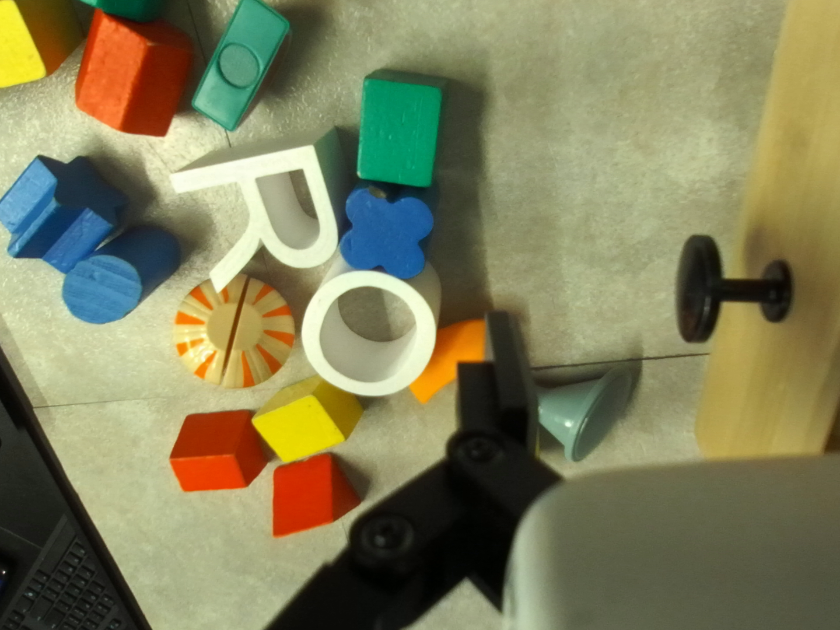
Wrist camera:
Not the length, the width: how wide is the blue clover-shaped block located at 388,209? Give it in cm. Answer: roughly 3.3 centimeters
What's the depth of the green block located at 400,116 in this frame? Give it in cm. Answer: Maybe 24.7 centimeters.
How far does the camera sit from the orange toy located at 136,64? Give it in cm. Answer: 24.2 centimeters or so.
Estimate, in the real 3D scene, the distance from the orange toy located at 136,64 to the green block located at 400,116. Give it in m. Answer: Estimated: 0.104 meters.
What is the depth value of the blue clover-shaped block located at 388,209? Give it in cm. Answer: 25.7 centimeters.
